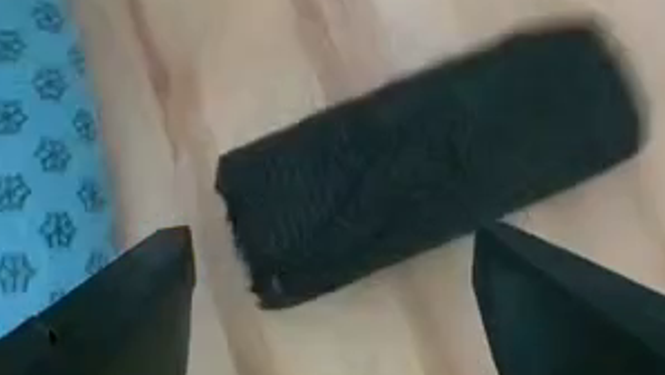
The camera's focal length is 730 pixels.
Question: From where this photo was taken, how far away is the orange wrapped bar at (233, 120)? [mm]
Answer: I can't answer that: there isn't an orange wrapped bar in the photo.

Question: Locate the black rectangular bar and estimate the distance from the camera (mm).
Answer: (431, 157), 191 millimeters

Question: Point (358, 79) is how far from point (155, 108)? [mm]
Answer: 65 millimeters

